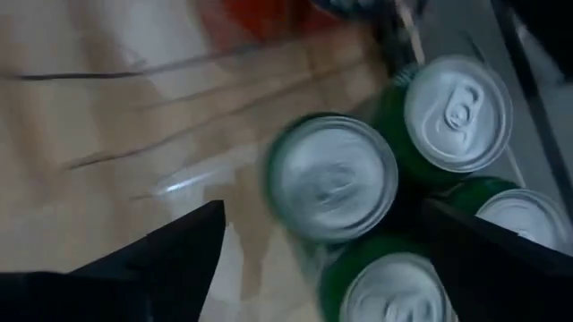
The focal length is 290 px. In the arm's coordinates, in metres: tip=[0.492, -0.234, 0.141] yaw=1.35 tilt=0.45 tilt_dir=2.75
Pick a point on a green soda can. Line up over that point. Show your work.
Green soda can: pixel (380, 285)
Where the gripper would land: (308, 208)
Error right in the image ≈ 0.032 m
Error up in the image ≈ -0.034 m
Image right, in the arm's axes = (cos(yaw), sin(yaw)) = (cos(1.35), sin(1.35)) = (0.219, 0.976)
Image up, in the arm's axes = (-sin(yaw), cos(yaw)) = (-0.976, 0.219)
Move = error right × image right + error up × image up = 0.032 × (0.219, 0.976) + (-0.034) × (-0.976, 0.219) = (0.040, 0.024) m
Target = tip + move = (0.492, -0.234) + (0.040, 0.024) = (0.532, -0.210) m
Length of the move = √(0.040² + 0.024²) = 0.047 m
Lined up to begin with (within 0.02 m)? 0.047 ≥ 0.02, so no
